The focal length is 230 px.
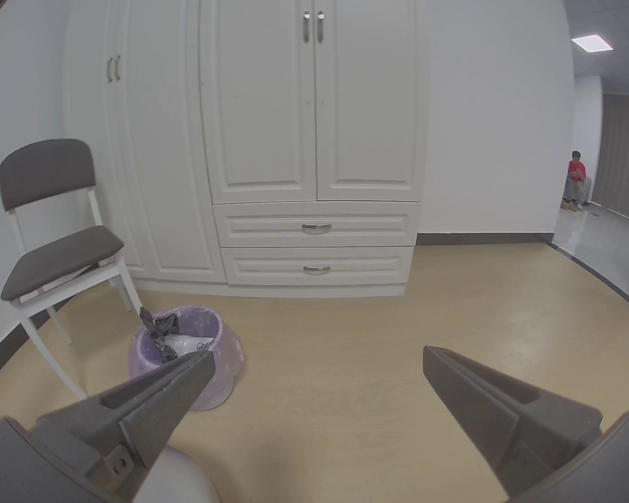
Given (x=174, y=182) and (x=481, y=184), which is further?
(x=481, y=184)

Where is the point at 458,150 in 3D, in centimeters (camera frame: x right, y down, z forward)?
(90.9, -62.6, 119.9)

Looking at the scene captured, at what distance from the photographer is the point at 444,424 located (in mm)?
485

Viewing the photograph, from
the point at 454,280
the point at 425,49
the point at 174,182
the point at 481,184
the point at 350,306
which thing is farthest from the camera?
the point at 481,184

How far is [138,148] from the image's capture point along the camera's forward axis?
703 mm

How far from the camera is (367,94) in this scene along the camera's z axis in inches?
25.12

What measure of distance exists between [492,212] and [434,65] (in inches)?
42.17

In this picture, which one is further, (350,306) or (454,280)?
(454,280)

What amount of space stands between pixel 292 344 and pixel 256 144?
712 mm

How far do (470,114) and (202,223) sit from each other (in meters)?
1.605

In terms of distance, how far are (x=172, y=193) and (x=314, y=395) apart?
88.0 cm

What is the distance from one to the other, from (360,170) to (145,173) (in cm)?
84.7

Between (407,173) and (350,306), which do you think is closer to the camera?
(407,173)

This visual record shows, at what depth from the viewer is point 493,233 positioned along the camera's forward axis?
4.835 feet

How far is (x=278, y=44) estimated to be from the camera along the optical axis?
0.562m

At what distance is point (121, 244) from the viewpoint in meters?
0.532

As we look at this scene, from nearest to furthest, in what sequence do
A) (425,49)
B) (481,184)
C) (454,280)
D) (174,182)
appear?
(425,49)
(174,182)
(454,280)
(481,184)

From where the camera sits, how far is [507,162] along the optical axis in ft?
3.923

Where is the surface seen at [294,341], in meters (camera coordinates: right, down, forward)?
(-0.070, 0.328, 0.794)

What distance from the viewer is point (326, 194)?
797 millimetres

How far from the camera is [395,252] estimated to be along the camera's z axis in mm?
896

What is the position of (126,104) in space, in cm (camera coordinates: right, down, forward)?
(-74.0, -56.6, 61.7)

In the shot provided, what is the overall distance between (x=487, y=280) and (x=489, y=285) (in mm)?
57
